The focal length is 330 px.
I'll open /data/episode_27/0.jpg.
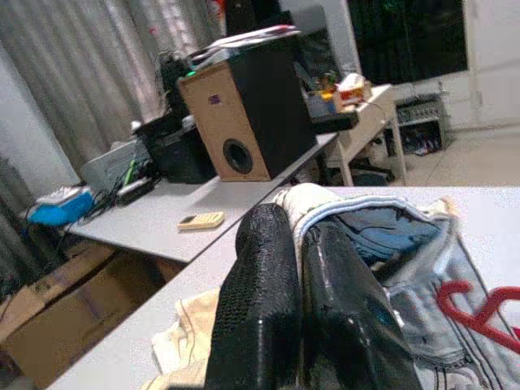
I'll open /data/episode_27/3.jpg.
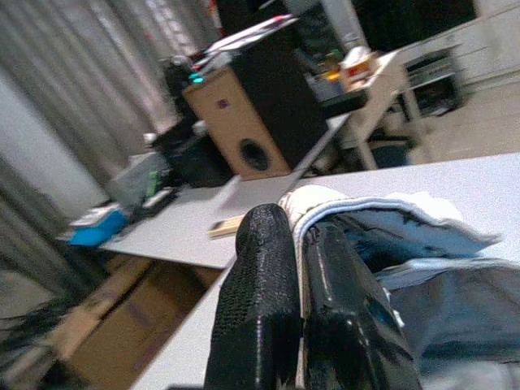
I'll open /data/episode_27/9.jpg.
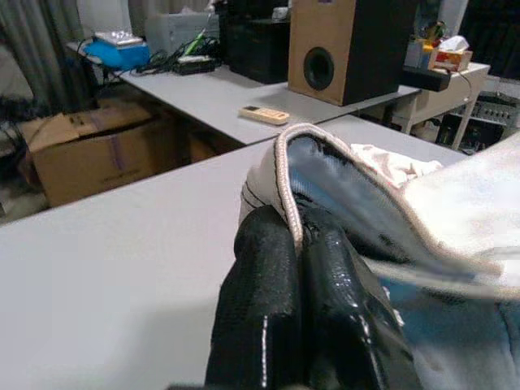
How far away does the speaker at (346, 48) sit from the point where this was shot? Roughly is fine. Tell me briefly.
Approximately 787 millimetres.
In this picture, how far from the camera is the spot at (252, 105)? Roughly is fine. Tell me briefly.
That's 851 millimetres.
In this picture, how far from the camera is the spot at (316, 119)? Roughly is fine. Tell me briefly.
Around 782 millimetres.
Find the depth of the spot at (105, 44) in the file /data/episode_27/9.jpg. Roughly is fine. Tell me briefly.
That's 1131 millimetres.
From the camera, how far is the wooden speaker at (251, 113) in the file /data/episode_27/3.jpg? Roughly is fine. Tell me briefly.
About 834 millimetres from the camera.
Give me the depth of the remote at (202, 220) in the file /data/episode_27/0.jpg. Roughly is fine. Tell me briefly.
783 millimetres or so.
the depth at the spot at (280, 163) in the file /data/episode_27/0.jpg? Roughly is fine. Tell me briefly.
904 millimetres, roughly.
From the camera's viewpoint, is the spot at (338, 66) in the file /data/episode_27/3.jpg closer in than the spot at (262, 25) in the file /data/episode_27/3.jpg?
no
